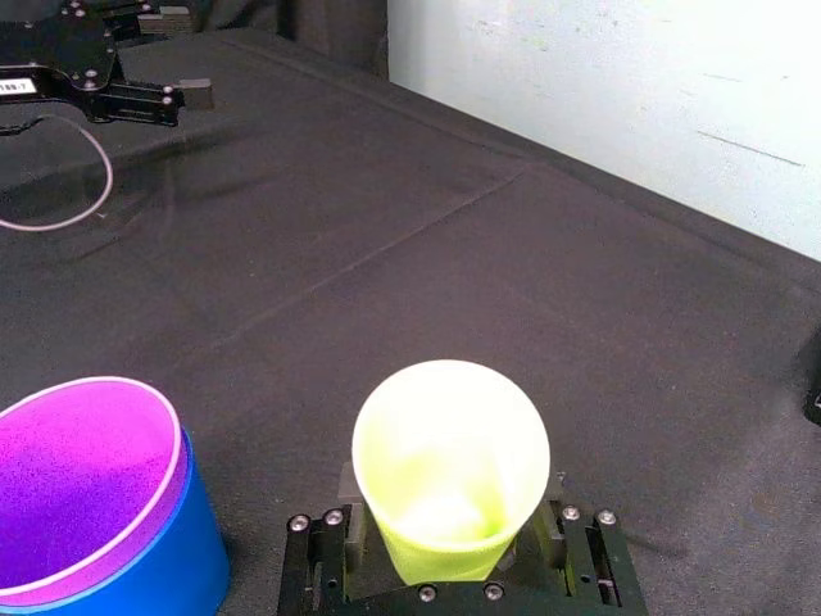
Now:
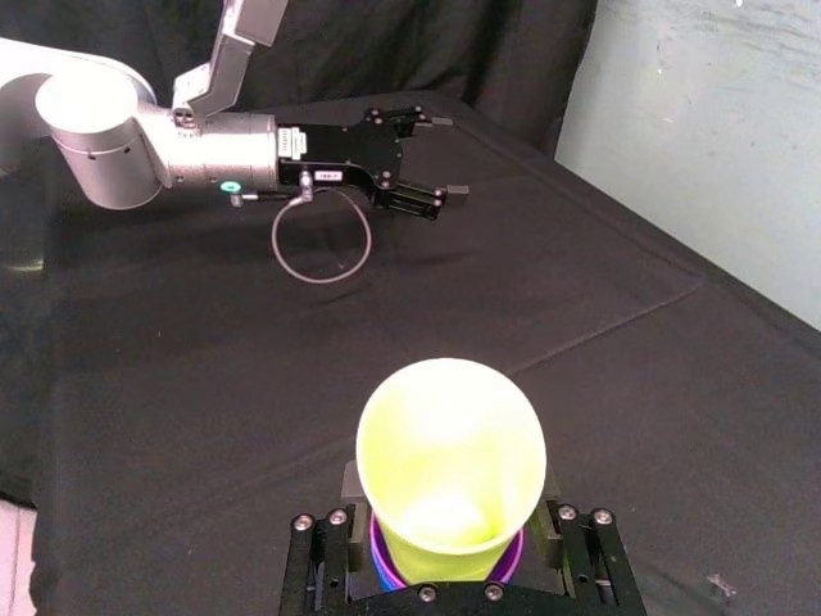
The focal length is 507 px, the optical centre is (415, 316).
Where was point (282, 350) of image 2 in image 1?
[10, 323]
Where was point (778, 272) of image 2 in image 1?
[627, 160]
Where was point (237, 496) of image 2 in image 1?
out of view
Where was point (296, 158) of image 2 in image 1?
out of view
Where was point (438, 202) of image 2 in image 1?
[168, 99]
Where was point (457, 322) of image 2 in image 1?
[244, 251]
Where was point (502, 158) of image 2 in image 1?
[314, 80]
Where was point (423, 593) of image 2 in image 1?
on the gripper
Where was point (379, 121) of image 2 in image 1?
[80, 13]
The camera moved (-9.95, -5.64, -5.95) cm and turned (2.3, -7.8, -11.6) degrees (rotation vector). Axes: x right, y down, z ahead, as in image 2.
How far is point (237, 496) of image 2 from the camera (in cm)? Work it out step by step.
Match in image 1: out of view, so can't triangulate
Estimated depth ~ 31.1 cm
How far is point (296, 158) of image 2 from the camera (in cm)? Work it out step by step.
Match in image 1: out of view, so can't triangulate
Estimated depth ~ 38.0 cm
